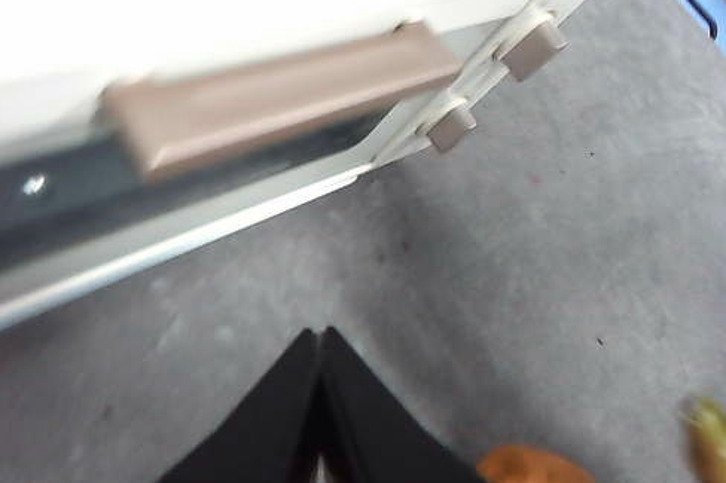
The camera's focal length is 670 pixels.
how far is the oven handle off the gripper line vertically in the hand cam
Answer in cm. up by 2 centimeters
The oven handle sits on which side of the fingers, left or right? left
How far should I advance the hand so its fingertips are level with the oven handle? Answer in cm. 10 centimeters
